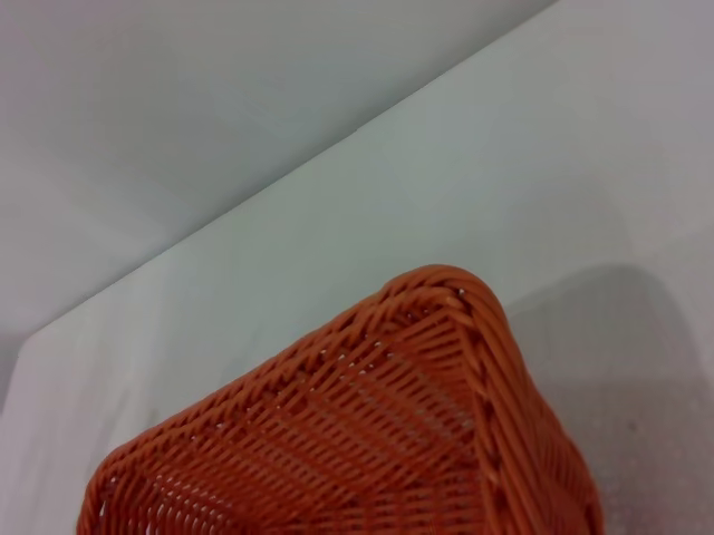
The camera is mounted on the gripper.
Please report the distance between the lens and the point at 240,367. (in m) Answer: Estimated at 0.483m.
